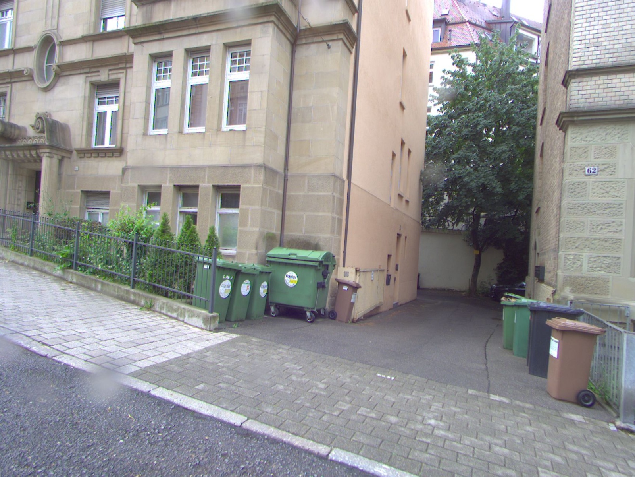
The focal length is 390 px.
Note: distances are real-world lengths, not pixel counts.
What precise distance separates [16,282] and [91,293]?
57.4 inches

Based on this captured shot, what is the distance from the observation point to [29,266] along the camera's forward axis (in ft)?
31.3

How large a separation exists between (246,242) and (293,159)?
2.30 meters

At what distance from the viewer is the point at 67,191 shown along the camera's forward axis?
12391 mm

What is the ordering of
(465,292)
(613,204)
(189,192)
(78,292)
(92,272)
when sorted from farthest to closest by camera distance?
(465,292), (189,192), (92,272), (78,292), (613,204)

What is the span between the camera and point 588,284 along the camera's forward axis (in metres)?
6.90

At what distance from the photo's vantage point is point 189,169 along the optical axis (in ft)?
30.6

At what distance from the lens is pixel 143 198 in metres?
10.1

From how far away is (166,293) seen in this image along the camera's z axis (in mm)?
7067

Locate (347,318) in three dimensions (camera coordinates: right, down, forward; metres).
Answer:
(0.69, 1.73, 8.73)

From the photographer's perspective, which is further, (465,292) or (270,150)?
(465,292)

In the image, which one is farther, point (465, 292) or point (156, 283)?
point (465, 292)

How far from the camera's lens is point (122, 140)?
11712 mm

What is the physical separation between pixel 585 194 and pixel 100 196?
12.5 metres

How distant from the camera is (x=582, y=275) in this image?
22.8ft

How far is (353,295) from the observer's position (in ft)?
28.9

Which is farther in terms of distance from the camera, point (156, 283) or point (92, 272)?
point (92, 272)

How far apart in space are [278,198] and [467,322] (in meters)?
7.68

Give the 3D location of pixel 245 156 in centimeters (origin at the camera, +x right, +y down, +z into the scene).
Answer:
(-159, -174, 881)

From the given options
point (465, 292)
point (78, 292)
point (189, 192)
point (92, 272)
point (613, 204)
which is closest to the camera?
point (613, 204)

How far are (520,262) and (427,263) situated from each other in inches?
233

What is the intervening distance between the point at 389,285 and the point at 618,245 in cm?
818

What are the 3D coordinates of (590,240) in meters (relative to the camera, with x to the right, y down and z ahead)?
(4.99, 0.03, 6.92)
